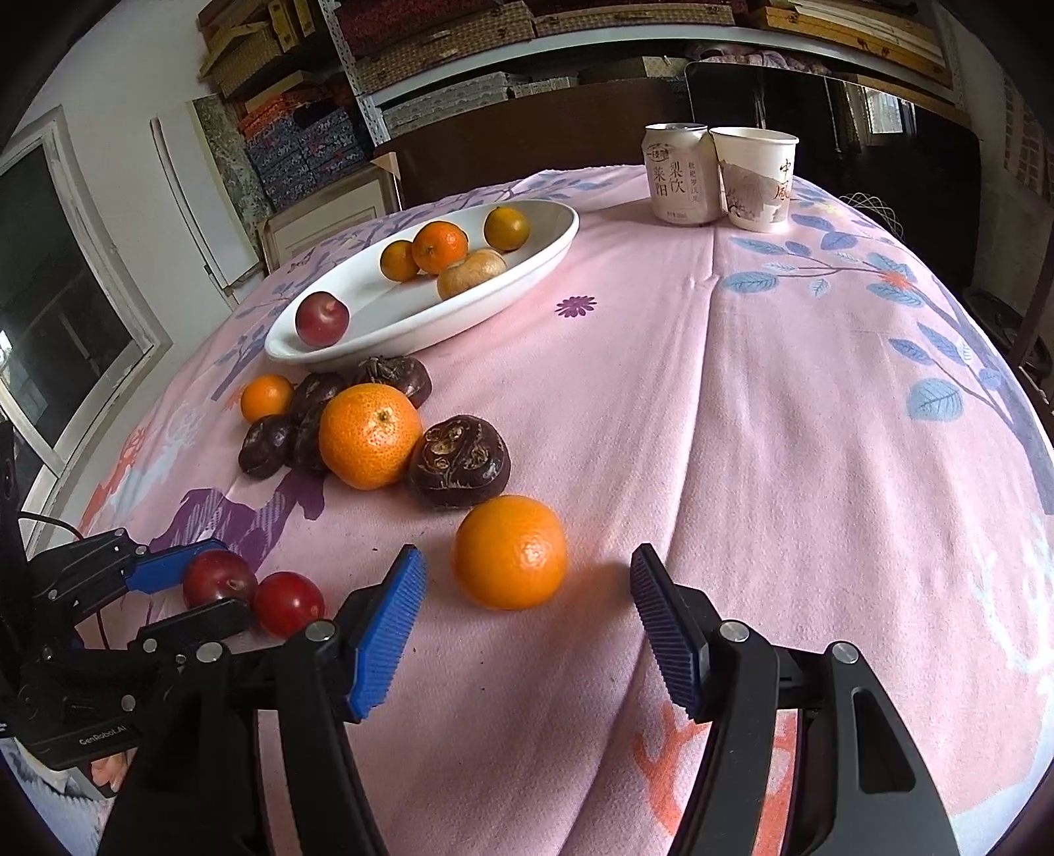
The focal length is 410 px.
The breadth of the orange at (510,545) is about 3.4 centimetres.
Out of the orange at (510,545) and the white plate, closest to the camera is the orange.
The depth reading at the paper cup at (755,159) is 20.5 centimetres.
